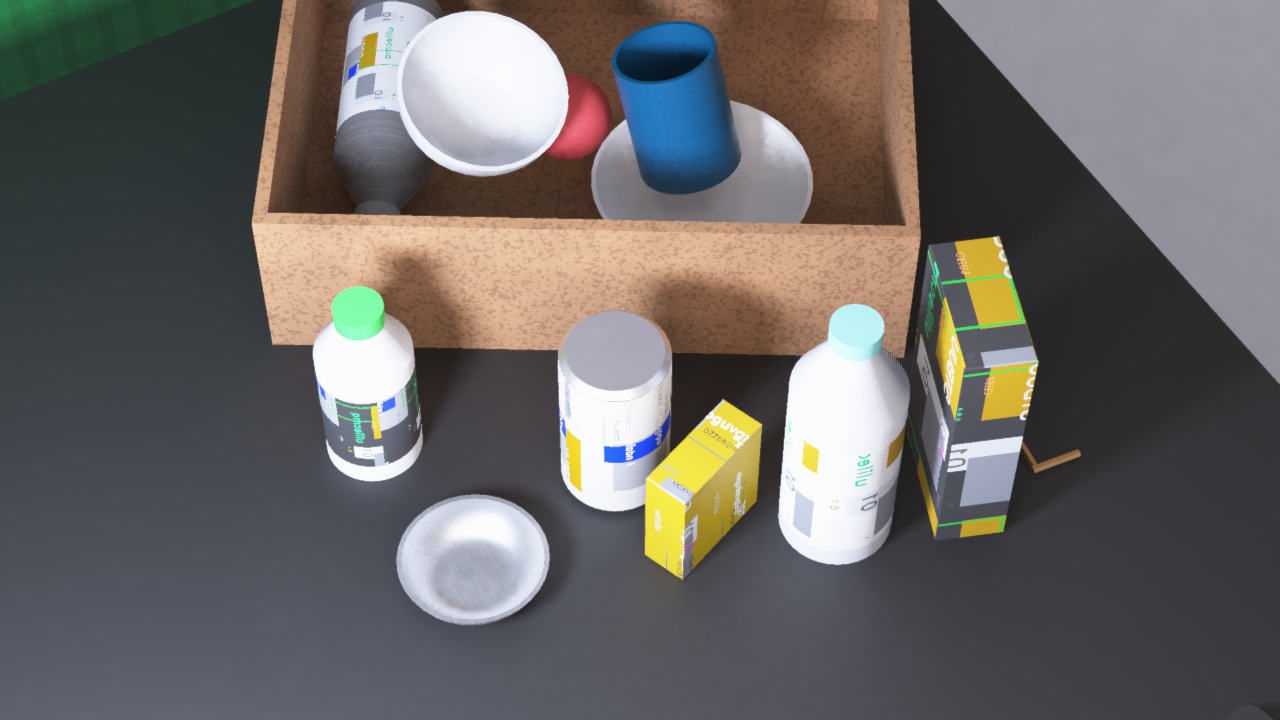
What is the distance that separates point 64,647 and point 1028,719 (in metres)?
0.56

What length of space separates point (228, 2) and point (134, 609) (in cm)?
66.2

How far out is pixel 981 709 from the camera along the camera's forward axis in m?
1.55

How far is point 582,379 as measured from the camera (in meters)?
1.54

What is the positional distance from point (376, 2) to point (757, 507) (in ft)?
1.45

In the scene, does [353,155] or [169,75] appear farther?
[169,75]

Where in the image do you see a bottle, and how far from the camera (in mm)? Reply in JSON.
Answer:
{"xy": [373, 109], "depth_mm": 1734}

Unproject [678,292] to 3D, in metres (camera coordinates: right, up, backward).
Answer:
(0.024, 0.042, -1.653)

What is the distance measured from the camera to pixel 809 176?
1.74m

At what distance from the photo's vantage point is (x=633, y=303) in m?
1.66

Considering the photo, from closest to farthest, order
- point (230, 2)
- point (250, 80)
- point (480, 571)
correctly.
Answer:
point (480, 571)
point (250, 80)
point (230, 2)

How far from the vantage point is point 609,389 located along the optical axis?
5.031 ft

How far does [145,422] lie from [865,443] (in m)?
0.46

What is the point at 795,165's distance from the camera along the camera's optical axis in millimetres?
1756

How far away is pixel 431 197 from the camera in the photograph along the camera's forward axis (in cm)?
177.4

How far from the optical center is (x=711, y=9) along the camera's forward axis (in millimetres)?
1868

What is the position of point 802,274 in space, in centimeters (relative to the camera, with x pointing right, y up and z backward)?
(9.9, 5.2, -163.6)

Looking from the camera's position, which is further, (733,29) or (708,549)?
(733,29)
